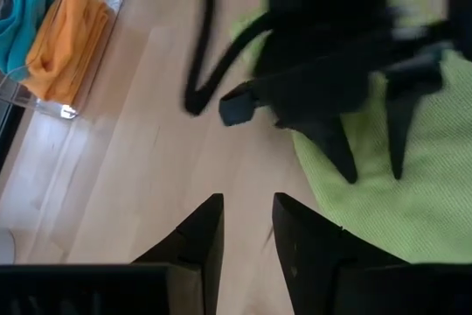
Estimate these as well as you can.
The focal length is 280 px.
**How far apart sideways are the gripper tips and the towel located at (454,175), and in what direction?**
Right by 15.3cm.

**How far ahead of your fingertips is the towel located at (454,175), counting only the way the gripper faces?**
8.4cm.

